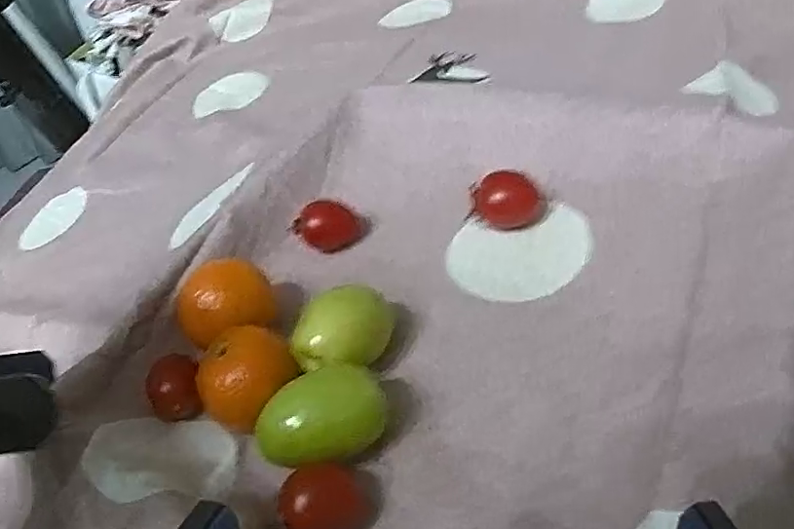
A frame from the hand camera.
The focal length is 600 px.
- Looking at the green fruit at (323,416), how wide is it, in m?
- ~0.033 meters
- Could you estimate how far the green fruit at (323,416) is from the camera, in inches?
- ~8.0 inches
